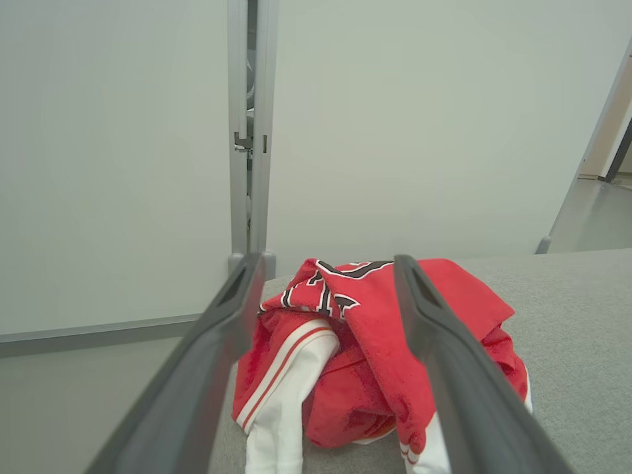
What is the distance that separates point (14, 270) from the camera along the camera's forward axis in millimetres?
574

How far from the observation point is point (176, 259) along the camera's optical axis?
2.176 feet

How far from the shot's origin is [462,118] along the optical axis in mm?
703

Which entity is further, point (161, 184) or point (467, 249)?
point (467, 249)

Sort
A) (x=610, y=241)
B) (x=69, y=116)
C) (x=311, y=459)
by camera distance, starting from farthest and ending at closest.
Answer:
(x=610, y=241) > (x=69, y=116) > (x=311, y=459)

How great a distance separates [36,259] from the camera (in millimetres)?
579

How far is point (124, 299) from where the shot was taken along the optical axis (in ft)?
2.197

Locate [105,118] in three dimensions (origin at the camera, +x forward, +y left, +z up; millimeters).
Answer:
(518, 344, 194)

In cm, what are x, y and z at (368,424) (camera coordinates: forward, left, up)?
(22.1, -3.6, -13.0)

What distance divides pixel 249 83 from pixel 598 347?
2.038 feet

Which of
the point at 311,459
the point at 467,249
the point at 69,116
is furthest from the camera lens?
the point at 467,249

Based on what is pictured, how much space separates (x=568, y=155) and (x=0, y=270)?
1.321m

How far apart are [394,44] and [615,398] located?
605 mm

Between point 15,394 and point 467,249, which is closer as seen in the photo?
point 15,394

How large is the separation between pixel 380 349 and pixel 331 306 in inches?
2.12

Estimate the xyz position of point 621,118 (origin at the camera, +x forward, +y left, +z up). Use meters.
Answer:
(2.727, -2.719, 1.058)

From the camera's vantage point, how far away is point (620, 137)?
2.778 meters

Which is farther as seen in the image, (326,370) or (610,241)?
(610,241)

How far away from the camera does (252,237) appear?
69.2 centimetres

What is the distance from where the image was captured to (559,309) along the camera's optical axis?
1.286 feet

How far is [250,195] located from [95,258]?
1.049 ft

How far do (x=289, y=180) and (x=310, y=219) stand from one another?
0.103 m

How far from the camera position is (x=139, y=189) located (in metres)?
0.582
